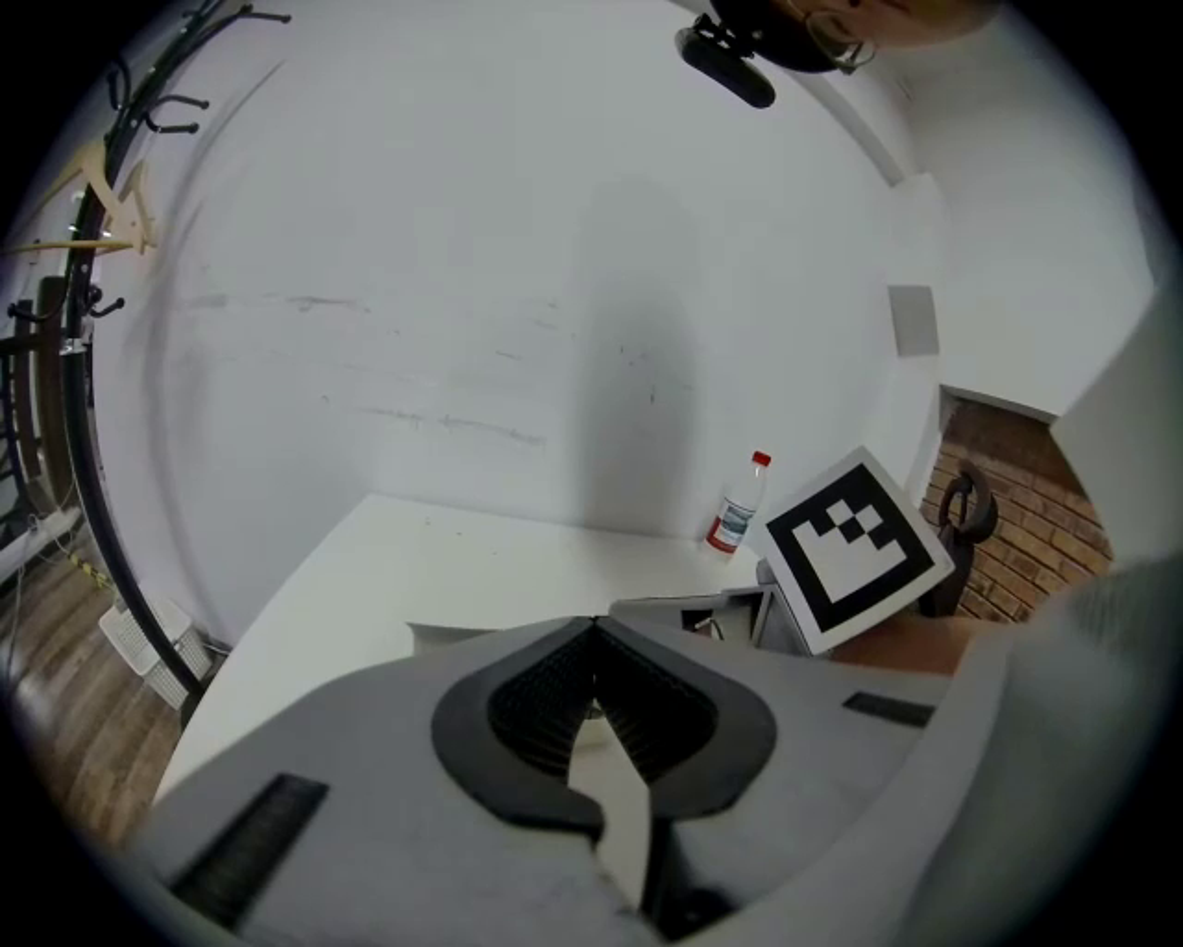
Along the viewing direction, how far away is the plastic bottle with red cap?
46.9 centimeters.

